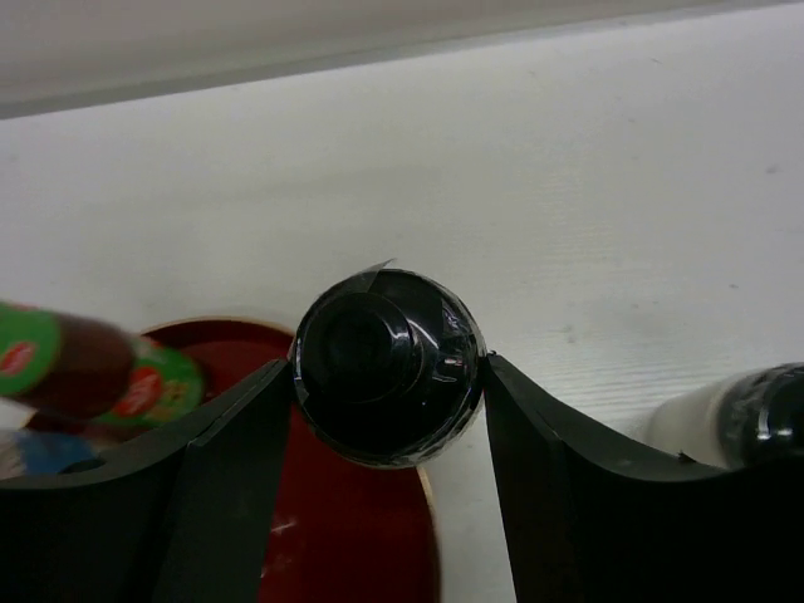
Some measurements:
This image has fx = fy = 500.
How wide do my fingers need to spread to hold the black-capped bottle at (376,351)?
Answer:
5.6 centimetres
